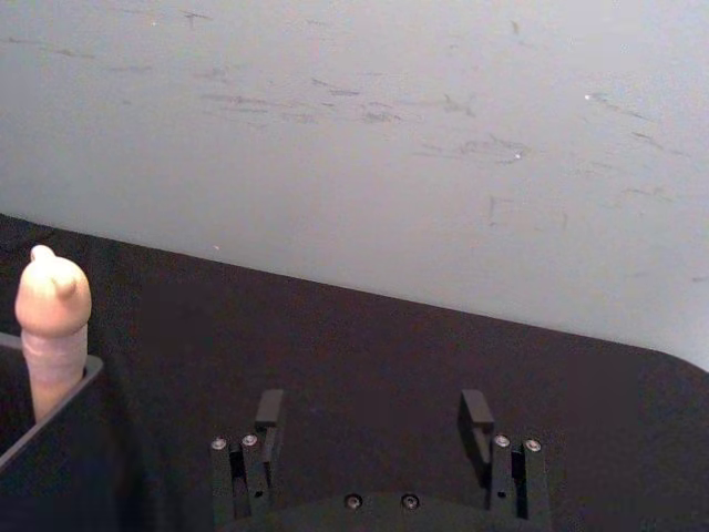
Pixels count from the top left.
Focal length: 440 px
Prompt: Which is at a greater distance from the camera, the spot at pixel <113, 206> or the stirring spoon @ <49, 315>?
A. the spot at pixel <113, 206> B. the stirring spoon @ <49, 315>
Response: A

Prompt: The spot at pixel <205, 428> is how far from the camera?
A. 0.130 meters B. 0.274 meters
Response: B

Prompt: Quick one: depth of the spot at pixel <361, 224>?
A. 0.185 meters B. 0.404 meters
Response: B

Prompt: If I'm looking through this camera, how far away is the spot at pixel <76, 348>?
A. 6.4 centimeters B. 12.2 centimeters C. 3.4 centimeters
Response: B

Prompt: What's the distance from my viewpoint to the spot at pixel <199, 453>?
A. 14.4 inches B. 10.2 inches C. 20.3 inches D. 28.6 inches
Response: B

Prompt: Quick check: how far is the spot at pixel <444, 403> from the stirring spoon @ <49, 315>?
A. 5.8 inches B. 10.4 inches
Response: B

